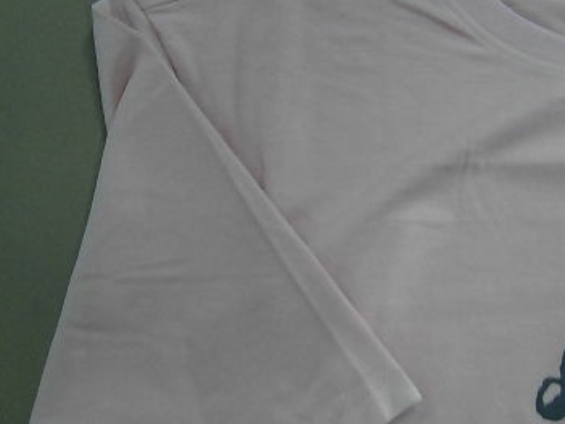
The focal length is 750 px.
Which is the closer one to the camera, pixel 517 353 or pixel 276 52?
pixel 517 353

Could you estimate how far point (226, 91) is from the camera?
314 millimetres

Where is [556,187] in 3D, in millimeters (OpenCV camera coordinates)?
(112, -10, 298)

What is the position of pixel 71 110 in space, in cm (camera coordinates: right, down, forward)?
(-8.5, -4.1, 31.3)

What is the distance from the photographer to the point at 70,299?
0.939 feet

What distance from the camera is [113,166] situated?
0.302m

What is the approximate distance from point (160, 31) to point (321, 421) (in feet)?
0.569

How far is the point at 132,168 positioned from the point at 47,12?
8.2cm

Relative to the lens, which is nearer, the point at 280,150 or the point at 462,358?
the point at 462,358

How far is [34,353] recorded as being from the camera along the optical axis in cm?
28.0

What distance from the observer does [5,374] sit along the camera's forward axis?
278 mm

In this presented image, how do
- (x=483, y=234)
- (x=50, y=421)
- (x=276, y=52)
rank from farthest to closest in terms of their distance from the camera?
1. (x=276, y=52)
2. (x=483, y=234)
3. (x=50, y=421)

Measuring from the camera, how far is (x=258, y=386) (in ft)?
0.897

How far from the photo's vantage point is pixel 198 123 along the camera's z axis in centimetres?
31.0

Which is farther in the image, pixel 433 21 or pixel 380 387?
pixel 433 21

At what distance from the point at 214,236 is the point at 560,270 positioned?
0.136 metres

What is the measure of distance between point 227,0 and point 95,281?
0.433ft

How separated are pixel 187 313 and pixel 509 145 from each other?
14.6 cm

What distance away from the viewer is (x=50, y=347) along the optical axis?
28.1cm

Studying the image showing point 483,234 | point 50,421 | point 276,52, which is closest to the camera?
point 50,421

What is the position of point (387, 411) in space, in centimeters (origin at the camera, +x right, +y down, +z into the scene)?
(3.8, 7.3, 26.9)

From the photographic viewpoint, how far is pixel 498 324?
279 millimetres
